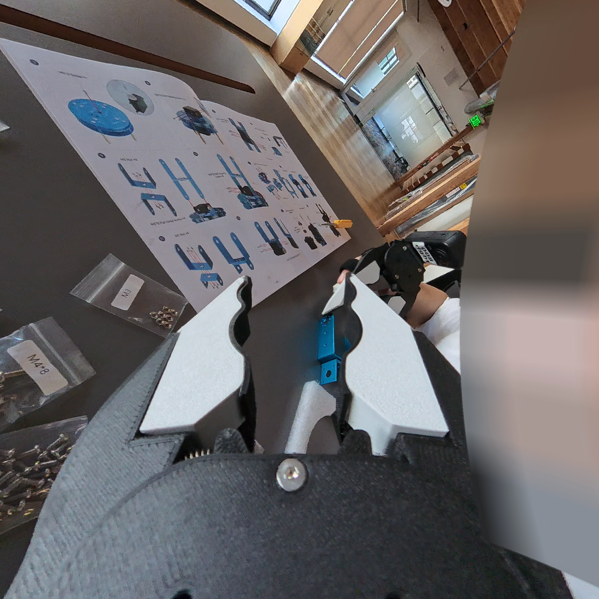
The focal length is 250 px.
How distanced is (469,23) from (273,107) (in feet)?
23.722

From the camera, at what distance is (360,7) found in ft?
16.091

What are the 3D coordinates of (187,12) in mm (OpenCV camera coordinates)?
(-206, -531, 464)

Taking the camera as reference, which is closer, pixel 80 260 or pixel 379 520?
pixel 379 520

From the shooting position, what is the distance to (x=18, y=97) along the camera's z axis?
18.7cm

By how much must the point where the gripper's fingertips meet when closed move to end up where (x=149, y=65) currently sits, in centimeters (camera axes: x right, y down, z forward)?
(-18.7, -27.9, 16.3)

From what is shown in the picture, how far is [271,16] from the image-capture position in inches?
181.36

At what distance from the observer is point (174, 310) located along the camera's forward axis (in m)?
0.199

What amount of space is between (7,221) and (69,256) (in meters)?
0.034

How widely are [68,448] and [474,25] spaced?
25.500 ft

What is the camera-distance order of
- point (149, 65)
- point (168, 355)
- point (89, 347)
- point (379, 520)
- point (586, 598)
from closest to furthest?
point (379, 520), point (168, 355), point (89, 347), point (586, 598), point (149, 65)

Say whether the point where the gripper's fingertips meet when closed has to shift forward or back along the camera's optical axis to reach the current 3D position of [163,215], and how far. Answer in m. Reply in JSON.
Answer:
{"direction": "forward", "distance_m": 0.077}

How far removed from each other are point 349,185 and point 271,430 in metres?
4.828

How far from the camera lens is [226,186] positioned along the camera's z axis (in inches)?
11.65

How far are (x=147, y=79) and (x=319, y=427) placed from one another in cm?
41.5

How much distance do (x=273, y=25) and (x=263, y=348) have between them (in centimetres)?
675.7

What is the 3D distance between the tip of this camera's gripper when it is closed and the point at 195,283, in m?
0.117

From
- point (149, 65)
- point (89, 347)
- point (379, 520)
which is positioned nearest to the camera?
point (379, 520)

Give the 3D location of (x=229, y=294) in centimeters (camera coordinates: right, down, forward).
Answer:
(-3.2, -0.3, 11.5)

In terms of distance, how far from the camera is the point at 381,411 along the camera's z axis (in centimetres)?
6.5

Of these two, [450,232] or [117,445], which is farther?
[450,232]

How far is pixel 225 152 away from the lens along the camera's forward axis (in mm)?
320

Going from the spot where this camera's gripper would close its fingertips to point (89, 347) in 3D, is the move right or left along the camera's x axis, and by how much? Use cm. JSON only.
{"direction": "left", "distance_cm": 12.7}

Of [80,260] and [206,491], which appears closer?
[206,491]

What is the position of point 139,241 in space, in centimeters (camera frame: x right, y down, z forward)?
(-13.0, -4.7, 20.4)

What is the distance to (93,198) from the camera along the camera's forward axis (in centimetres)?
19.3

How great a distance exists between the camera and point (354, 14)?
4958 mm
